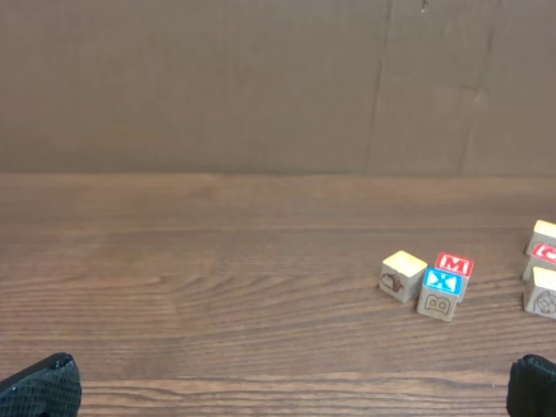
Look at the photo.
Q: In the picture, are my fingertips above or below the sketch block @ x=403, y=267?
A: below
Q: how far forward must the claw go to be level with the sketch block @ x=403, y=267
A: 24.7cm
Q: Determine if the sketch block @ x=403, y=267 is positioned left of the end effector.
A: no
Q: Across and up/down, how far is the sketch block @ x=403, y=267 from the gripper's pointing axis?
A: 10.2cm to the right, 12.0cm down
